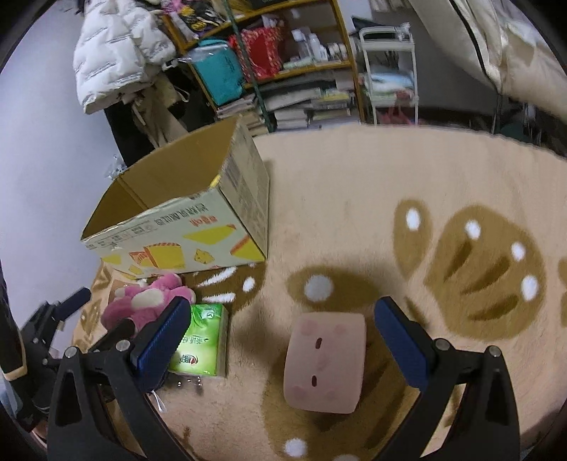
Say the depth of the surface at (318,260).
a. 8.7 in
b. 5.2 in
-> a
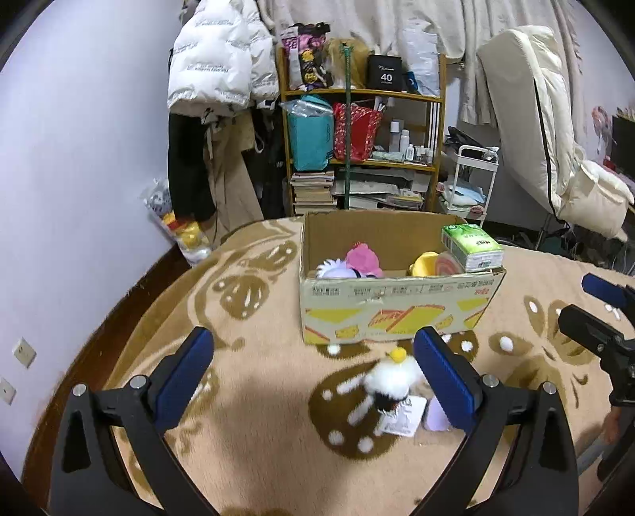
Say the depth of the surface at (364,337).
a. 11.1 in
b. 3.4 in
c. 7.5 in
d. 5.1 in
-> a
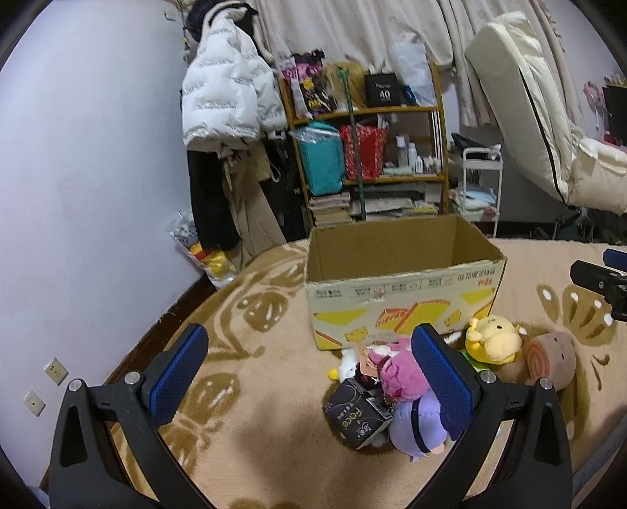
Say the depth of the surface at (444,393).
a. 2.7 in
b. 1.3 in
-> a
